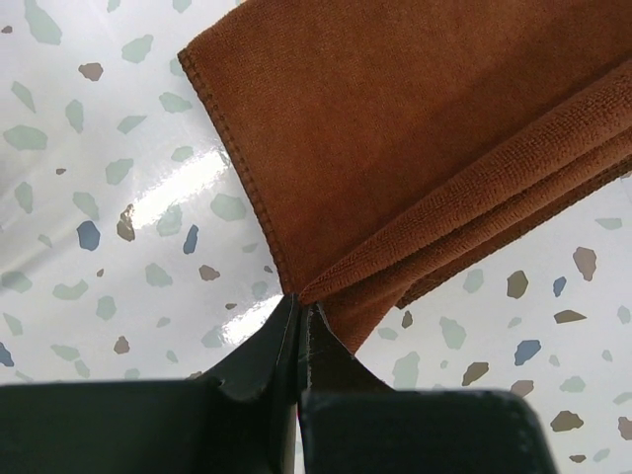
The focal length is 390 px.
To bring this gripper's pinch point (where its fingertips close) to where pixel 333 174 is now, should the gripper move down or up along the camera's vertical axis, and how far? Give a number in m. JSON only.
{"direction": "up", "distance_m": 0.057}

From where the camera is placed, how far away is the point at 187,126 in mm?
190

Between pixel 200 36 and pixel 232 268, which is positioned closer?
pixel 200 36

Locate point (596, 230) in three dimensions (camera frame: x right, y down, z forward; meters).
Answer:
(0.149, -0.005, 0.207)

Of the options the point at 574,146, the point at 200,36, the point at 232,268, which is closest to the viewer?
the point at 574,146

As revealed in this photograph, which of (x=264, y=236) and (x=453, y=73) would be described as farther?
(x=264, y=236)

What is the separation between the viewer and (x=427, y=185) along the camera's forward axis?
0.190 metres

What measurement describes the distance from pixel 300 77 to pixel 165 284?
0.128 m

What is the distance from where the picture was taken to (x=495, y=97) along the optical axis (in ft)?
0.592

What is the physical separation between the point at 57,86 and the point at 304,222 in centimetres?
13.6

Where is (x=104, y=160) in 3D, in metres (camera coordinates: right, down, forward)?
(-0.110, -0.040, 0.192)

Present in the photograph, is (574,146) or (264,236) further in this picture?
(264,236)

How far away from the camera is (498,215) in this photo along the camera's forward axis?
15.6 cm

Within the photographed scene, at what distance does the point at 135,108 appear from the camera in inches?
7.38

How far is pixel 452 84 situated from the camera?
180 mm

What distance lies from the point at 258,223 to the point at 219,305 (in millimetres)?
51

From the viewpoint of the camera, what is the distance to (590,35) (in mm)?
172

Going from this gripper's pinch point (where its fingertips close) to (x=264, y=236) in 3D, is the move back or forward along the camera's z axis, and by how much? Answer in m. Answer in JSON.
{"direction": "forward", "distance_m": 0.054}

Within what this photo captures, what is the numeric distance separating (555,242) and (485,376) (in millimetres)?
87

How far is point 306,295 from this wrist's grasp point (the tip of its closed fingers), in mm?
10

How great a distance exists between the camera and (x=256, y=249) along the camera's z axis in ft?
0.671

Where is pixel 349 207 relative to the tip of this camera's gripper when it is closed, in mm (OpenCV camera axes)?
(22, -41, 46)

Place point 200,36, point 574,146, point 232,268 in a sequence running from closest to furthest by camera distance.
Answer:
point 574,146 < point 200,36 < point 232,268

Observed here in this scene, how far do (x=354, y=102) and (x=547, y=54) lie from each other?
9.1cm

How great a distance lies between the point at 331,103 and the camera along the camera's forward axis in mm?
184

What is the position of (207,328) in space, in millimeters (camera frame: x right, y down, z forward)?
(-64, 49, 214)

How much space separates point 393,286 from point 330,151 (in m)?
0.075
